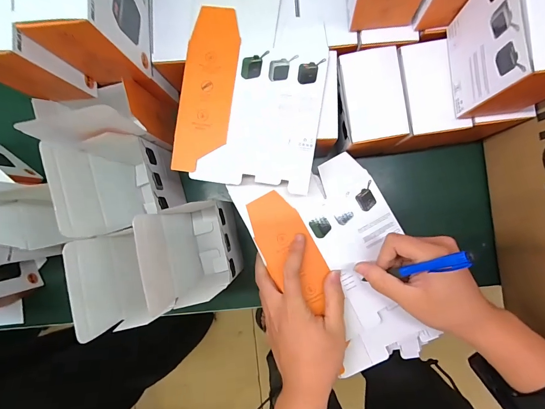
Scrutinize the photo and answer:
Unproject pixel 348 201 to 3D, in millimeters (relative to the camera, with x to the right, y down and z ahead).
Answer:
(90, -4, 374)

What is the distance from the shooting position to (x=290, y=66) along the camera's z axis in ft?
1.129

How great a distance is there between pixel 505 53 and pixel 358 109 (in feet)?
0.431

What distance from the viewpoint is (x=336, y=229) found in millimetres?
370

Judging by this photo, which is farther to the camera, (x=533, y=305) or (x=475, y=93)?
(x=533, y=305)

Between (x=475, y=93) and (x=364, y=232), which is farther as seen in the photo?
(x=364, y=232)

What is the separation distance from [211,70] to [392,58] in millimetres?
197

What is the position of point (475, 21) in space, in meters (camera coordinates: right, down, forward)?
(0.180, -0.162, 0.281)

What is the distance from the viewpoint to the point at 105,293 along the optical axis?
0.342m

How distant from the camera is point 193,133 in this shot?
35.0 cm

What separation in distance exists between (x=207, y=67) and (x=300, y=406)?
1.190 feet

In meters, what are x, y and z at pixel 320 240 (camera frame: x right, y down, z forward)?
(0.056, 0.042, 0.369)

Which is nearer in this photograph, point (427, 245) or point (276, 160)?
point (427, 245)

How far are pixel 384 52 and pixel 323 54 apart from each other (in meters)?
0.068

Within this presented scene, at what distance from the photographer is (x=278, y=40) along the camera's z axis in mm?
347

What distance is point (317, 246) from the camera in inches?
14.50

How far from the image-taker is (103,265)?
1.136 ft

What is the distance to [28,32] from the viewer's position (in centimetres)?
26.6

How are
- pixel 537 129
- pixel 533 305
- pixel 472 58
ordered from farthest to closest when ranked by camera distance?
pixel 533 305 > pixel 537 129 > pixel 472 58

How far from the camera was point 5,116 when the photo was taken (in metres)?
0.560

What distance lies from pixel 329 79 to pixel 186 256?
279mm

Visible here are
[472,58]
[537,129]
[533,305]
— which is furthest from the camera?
[533,305]

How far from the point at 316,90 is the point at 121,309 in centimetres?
32.9
